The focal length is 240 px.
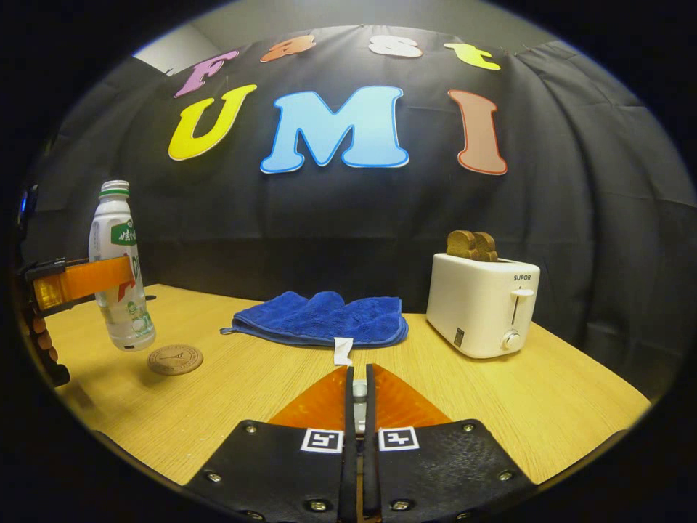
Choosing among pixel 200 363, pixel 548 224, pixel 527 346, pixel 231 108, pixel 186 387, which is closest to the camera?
pixel 186 387

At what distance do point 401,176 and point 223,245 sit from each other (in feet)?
1.64

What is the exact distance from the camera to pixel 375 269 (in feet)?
1.75

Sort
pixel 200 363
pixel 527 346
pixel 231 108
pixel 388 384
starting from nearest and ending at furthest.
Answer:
pixel 388 384
pixel 200 363
pixel 527 346
pixel 231 108

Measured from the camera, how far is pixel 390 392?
96 millimetres

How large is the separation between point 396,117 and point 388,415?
2.114 feet

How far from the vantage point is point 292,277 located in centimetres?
56.1

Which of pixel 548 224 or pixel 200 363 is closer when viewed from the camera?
pixel 200 363

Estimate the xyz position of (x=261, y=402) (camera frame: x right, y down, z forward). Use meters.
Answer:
(-0.099, 0.177, 0.201)

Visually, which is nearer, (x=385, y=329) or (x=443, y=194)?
(x=385, y=329)

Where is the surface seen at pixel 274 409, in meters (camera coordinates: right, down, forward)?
(-0.081, 0.179, 0.192)

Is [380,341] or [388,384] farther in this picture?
[380,341]

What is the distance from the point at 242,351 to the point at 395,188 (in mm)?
484

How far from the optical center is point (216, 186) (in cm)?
54.3

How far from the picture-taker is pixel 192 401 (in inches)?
6.75

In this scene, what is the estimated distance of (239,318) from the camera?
39.5 centimetres

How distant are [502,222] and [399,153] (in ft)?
1.06

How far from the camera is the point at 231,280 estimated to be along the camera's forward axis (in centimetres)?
58.8

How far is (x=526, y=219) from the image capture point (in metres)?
0.47

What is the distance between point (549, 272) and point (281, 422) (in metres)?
0.66

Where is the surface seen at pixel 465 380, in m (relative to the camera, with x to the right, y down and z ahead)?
(0.154, 0.178, 0.241)

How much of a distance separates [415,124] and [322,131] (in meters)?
0.24

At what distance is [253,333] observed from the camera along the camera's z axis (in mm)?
382
